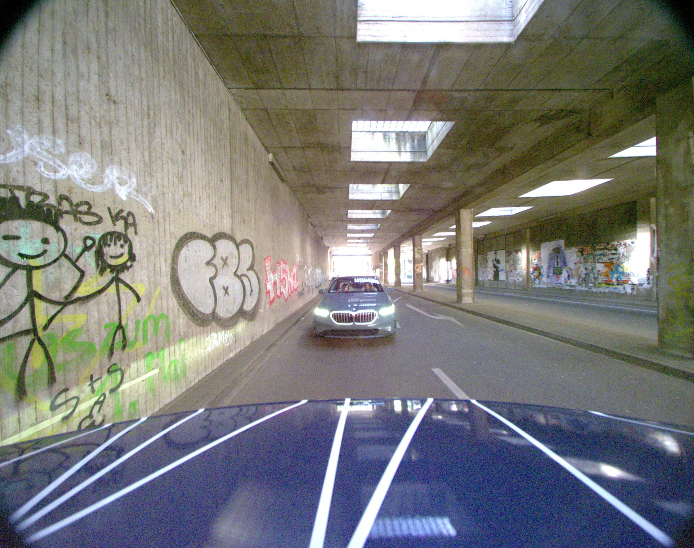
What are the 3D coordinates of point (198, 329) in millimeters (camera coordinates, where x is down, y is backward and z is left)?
(760, -3503, 2155)

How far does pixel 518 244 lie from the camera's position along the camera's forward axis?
1886cm

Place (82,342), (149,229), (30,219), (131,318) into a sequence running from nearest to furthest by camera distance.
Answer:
(30,219)
(82,342)
(131,318)
(149,229)

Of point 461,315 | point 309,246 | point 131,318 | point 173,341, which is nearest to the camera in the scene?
point 131,318

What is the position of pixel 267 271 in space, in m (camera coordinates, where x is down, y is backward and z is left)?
(-0.13, -6.67, 2.22)

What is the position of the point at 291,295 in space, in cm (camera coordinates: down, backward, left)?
(74, -948, 223)

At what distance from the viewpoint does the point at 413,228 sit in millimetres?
17579

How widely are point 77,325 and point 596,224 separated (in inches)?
752

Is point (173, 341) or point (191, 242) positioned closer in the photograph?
point (173, 341)

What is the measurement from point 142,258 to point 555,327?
28.5 ft

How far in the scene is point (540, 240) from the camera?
16682 millimetres

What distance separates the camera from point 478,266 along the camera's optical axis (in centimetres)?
2465

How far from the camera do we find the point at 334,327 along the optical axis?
499cm

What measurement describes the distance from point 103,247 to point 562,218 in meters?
19.9

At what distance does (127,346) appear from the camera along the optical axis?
2.37m

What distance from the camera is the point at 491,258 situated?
2250cm

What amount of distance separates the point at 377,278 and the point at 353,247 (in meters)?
9.79

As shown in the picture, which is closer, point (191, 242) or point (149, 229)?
point (149, 229)

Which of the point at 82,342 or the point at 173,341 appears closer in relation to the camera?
the point at 82,342

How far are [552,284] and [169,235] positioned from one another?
2010 centimetres

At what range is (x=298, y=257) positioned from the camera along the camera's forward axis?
36.7 feet

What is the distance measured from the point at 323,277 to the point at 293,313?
12977mm

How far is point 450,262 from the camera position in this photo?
103 feet
